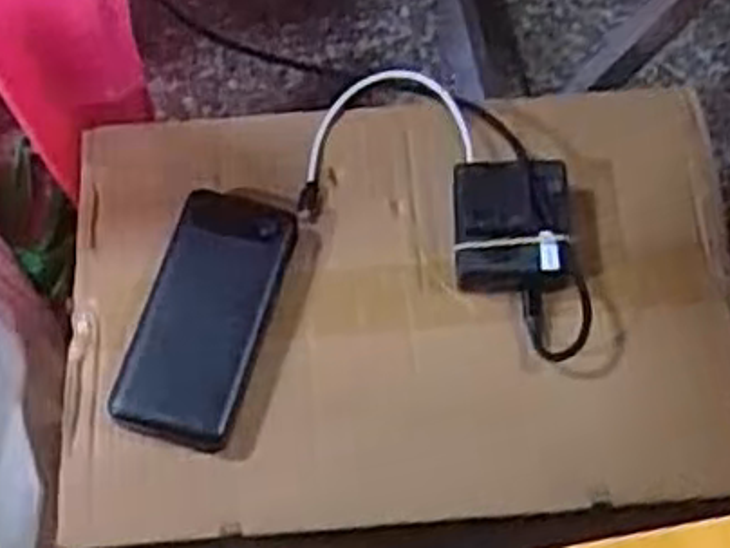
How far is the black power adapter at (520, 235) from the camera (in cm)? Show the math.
Edge pixels: (513, 160), (513, 292)
Physical size ≈ 8.3 cm
Apparent size = 292 - 160 = 132 px
Focal length ≈ 1170 px
Depth = focal length * physical size / apparent size = 1170 * 8.3 / 132 = 73.6 cm
